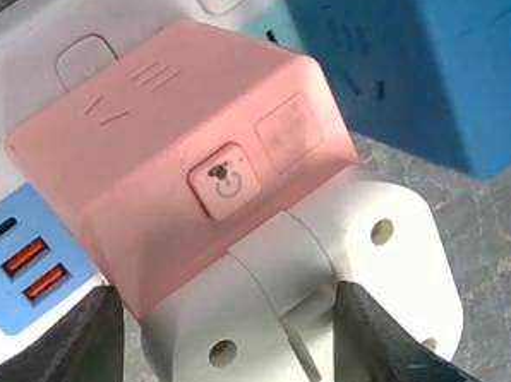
Prompt: the spot where the pink plug @ (192, 137) is: what camera-relative move (left/right, up/down, forward/back) gets the white adapter @ (239, 331) there?
1. left by 9 millimeters / down by 36 millimeters / back by 0 millimeters
2. left by 9 millimeters / up by 36 millimeters / back by 0 millimeters
Response: 2

Prompt: If the fingers spread to 20 millimeters, is the pink plug too wide for them?
1. Yes
2. No
Response: 1

